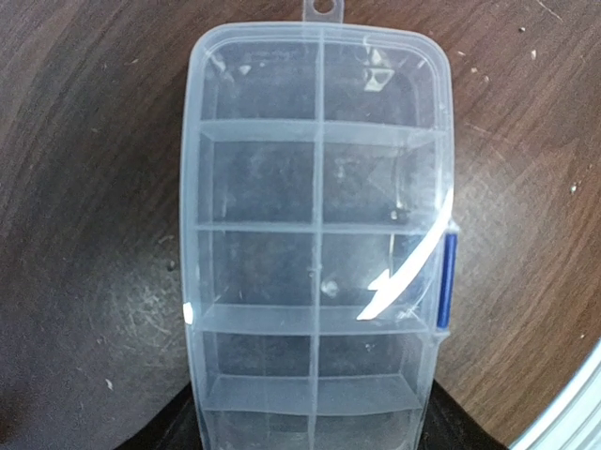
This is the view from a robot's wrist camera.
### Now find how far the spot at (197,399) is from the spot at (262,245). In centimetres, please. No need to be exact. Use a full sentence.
The actual distance between the spot at (262,245) and the spot at (197,399) is close to 5cm.

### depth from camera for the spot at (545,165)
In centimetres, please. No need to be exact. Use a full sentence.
The distance from the camera to the spot at (545,165) is 9cm.

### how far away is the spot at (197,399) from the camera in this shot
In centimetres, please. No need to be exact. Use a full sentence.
The distance between the camera and the spot at (197,399) comes out to 7cm.

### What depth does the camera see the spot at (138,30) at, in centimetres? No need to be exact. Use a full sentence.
The depth at the spot at (138,30) is 8cm.

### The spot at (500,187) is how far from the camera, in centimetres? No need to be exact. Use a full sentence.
From the lens, the spot at (500,187) is about 9cm away.

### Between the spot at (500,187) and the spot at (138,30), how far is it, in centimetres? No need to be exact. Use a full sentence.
Between the spot at (138,30) and the spot at (500,187), the distance is 14cm.

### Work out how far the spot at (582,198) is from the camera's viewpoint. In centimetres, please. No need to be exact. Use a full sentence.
The range from the camera to the spot at (582,198) is 9cm.

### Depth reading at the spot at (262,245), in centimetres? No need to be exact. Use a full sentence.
The camera is separated from the spot at (262,245) by 9cm.

